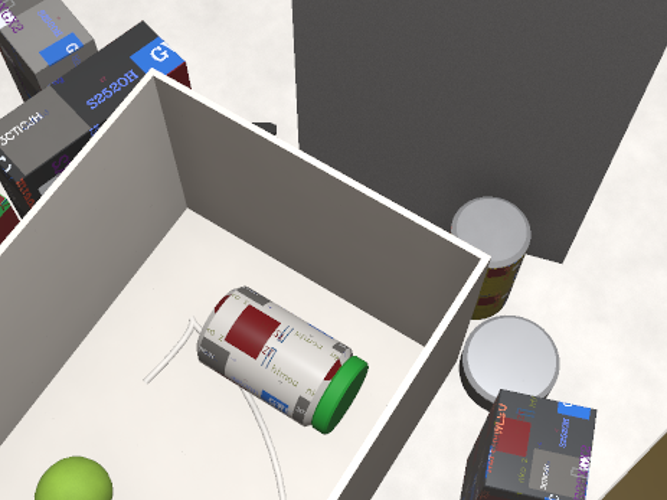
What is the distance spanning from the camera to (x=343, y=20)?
770 millimetres

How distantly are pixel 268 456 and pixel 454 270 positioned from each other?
249 millimetres

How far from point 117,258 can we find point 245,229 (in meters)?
0.120

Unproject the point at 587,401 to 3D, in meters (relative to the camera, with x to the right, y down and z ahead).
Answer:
(0.226, 0.135, 0.937)

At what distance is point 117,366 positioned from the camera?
94.6 cm

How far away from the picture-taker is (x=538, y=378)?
2.984ft

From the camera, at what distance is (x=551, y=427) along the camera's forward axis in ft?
2.378

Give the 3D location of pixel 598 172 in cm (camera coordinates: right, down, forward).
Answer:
(21.1, -6.2, 84.3)

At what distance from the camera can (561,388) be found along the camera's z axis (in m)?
0.942

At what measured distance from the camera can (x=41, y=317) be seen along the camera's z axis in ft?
2.819

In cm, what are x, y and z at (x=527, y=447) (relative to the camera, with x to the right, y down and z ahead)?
(13.3, 13.5, 71.9)

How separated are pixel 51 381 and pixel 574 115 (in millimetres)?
504

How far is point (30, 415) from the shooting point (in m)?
0.926

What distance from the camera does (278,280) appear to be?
98.4cm

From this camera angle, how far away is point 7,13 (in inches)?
36.32
